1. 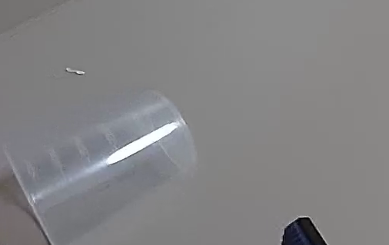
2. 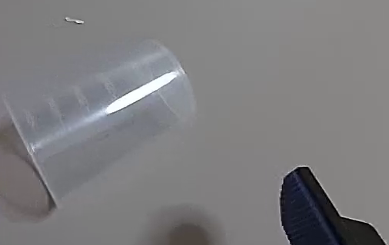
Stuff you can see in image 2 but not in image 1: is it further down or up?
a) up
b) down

b

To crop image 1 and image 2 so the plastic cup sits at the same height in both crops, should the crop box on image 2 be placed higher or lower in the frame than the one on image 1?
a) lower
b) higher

b

